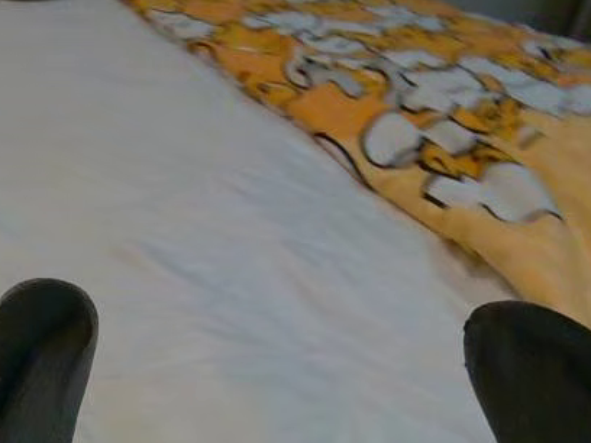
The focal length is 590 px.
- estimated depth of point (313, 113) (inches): 25.9
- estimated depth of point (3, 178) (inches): 18.3
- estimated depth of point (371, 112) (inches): 26.4
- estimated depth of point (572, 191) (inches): 21.4
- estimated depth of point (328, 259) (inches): 17.0
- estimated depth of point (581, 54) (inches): 42.7
